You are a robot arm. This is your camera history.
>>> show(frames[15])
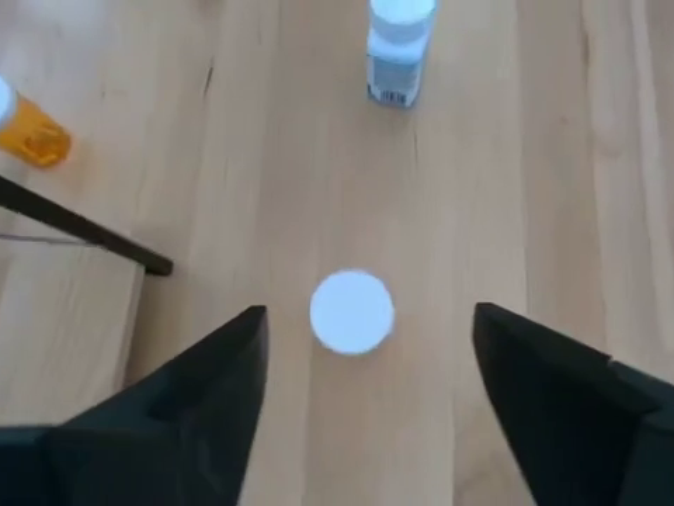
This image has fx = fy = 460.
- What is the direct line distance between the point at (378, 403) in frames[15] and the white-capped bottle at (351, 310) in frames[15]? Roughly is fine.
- 86 millimeters
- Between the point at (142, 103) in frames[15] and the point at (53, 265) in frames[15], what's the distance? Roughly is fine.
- 150 millimeters
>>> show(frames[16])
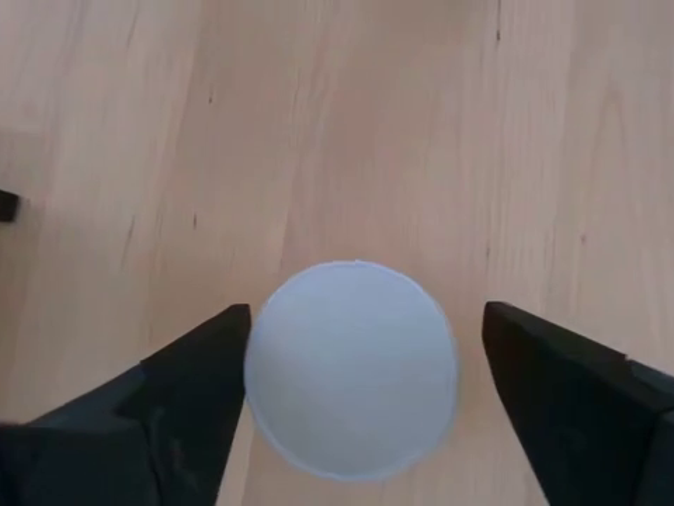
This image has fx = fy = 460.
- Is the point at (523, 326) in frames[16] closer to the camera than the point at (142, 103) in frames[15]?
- Yes
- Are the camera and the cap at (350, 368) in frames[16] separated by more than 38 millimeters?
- Yes
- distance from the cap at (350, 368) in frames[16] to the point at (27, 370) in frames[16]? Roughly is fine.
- 140 millimeters
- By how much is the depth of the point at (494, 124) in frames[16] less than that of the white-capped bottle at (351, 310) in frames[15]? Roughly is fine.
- 79 millimeters
